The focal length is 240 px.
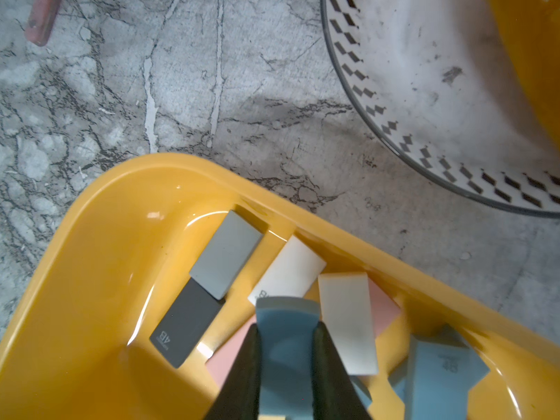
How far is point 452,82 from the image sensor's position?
0.133m

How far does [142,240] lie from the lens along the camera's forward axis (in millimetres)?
139

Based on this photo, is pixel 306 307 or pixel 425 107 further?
pixel 425 107

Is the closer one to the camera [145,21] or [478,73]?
[478,73]

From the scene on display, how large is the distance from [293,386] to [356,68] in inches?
5.56

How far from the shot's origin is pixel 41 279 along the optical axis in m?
0.099

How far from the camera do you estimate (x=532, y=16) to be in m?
0.089

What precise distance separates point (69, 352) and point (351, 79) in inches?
7.58

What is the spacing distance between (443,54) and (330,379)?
170 mm

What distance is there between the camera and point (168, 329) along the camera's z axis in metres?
0.145

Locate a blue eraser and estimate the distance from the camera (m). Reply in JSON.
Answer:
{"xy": [282, 312], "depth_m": 0.084}

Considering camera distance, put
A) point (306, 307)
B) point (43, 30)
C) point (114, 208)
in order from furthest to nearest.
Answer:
point (43, 30)
point (114, 208)
point (306, 307)

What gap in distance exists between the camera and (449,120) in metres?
0.132

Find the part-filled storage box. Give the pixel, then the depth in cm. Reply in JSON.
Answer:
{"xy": [80, 291], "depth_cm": 11.7}

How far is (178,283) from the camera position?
0.156 m

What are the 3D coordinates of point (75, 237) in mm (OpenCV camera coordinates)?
(-85, 10, 102)

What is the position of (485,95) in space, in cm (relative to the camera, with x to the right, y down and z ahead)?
(11.9, -6.2, 13.0)

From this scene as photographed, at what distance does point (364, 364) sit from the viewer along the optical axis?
115mm

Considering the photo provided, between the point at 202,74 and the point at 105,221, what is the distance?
0.116 metres
